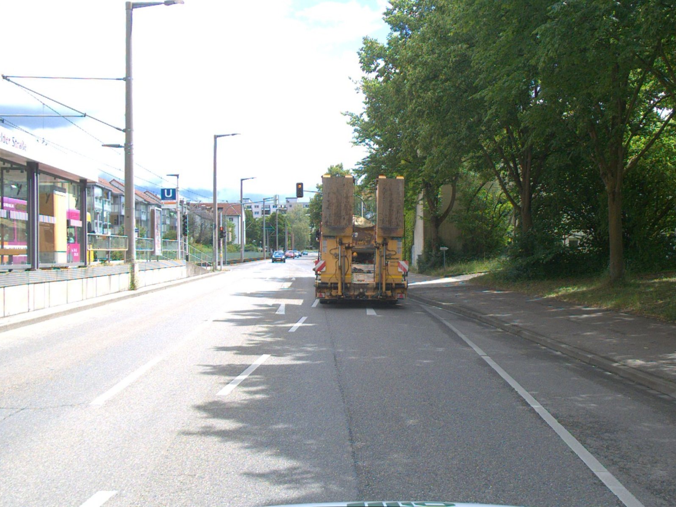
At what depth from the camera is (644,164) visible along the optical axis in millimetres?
21246

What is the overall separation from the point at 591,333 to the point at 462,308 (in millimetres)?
6203

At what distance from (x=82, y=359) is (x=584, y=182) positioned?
66.5 ft

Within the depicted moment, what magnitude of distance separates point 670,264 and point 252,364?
19.1m

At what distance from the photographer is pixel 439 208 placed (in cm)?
4118

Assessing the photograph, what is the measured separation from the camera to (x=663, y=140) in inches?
754

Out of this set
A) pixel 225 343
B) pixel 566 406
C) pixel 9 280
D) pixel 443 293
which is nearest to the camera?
pixel 566 406

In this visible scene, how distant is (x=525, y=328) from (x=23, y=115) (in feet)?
59.9

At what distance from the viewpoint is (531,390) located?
7810mm

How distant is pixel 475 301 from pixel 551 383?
11444 millimetres

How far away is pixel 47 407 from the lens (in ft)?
22.5

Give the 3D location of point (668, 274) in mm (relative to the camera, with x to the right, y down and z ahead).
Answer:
(10870, 656, 22064)

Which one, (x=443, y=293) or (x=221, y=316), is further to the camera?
(x=443, y=293)

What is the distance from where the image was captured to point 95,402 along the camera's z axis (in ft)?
23.3

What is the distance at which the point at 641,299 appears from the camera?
51.7ft

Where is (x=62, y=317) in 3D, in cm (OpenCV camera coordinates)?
(-606, 134, 1530)

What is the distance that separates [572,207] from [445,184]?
32.4 feet

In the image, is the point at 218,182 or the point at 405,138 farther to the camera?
the point at 218,182

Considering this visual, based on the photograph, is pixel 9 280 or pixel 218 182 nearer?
pixel 9 280

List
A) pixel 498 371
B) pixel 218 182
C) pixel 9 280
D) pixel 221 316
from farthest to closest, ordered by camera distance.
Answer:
1. pixel 218 182
2. pixel 221 316
3. pixel 9 280
4. pixel 498 371

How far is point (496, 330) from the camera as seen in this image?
547 inches

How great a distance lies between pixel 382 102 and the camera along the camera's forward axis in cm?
2796

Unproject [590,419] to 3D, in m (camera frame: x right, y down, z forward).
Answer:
(2.38, 1.49, 6.35)
